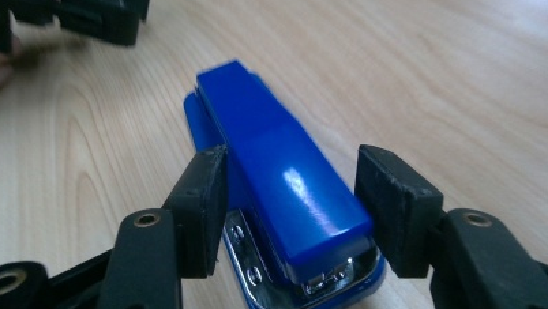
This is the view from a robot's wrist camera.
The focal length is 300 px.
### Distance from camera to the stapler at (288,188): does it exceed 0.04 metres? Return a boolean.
true

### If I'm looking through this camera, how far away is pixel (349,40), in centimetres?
That's 20.3 centimetres.

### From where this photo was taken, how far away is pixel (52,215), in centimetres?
About 14.9 centimetres.

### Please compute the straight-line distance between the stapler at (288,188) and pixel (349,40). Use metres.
Best guess: 0.143 metres.

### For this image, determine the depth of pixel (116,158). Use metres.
Estimated at 0.166 metres.

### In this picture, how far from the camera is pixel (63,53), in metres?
0.231 metres.

